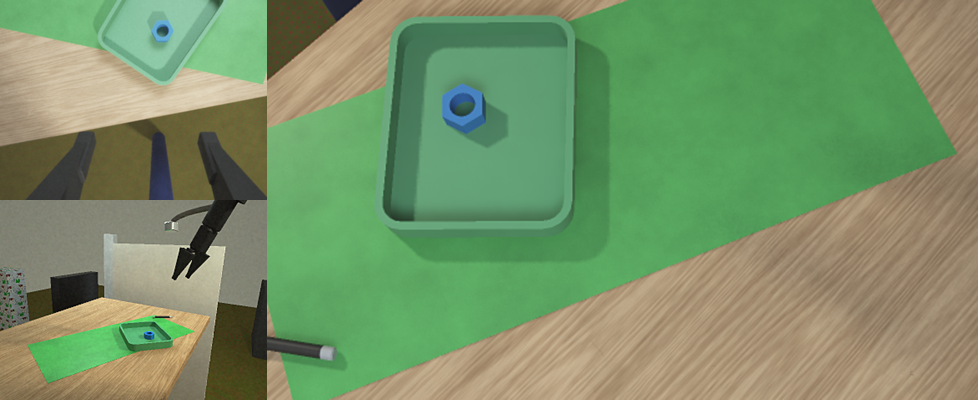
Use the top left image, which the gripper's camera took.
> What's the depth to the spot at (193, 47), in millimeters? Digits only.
309
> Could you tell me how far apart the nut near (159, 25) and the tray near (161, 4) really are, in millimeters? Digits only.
41
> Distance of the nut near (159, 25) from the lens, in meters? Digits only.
0.315
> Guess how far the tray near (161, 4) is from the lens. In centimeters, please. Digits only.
32.4
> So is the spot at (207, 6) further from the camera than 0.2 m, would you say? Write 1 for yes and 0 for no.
1
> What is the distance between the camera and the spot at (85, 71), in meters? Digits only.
0.361
